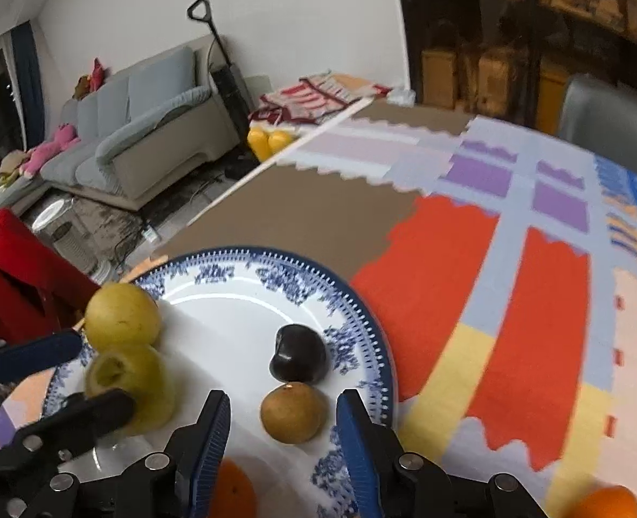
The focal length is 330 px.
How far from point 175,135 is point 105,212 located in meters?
0.919

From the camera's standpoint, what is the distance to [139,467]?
6.2cm

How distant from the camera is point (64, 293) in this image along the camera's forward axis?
1.066ft

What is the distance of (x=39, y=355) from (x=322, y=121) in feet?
3.726

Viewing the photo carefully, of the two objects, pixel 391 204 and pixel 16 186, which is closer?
pixel 391 204

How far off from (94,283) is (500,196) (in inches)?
18.96

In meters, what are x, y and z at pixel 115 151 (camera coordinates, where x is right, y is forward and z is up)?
(-0.944, 1.322, 0.553)

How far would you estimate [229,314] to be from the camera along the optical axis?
19.9cm

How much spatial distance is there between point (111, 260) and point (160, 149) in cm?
66.0

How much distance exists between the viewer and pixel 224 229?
10.81 inches

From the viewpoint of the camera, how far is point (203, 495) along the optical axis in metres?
0.064

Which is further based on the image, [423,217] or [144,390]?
[423,217]

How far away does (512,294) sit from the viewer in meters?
0.187

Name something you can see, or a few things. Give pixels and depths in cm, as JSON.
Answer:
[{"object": "blue-and-white plate", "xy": [224, 262], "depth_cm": 22.6}, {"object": "orange", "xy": [227, 505], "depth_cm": 9.3}, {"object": "patchwork tablecloth", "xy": [521, 316], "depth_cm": 17.4}, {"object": "green-yellow apple", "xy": [133, 381], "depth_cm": 12.2}, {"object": "yellow fruit", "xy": [122, 316], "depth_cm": 16.2}, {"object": "small brown fruit", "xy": [293, 413], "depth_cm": 12.7}]

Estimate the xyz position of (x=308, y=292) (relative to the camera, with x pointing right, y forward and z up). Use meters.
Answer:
(-0.006, 0.196, -0.020)

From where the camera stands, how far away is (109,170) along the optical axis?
1376mm

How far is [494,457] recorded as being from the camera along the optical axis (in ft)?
0.391

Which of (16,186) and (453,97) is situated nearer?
(453,97)
